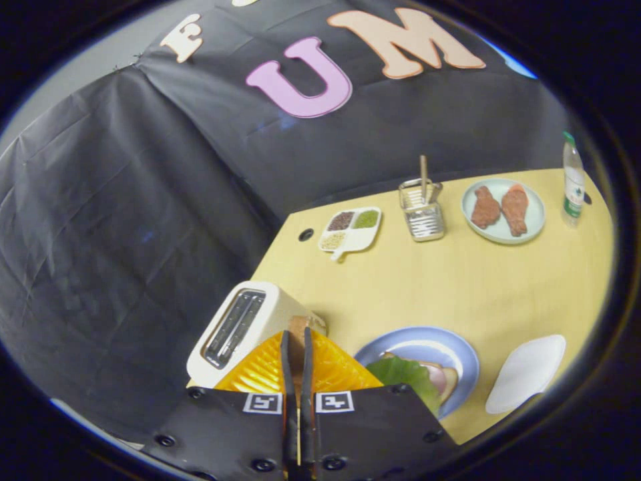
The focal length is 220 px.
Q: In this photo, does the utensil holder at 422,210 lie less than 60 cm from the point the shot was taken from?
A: Yes.
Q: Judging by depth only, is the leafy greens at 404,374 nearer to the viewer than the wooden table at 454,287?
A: Yes.
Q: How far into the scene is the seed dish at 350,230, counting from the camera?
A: Around 56.2 cm.
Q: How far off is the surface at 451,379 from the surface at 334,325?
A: Around 24.8 cm.
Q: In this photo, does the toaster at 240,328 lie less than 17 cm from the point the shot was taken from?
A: No.
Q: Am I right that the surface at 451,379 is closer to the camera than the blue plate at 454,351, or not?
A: Yes.
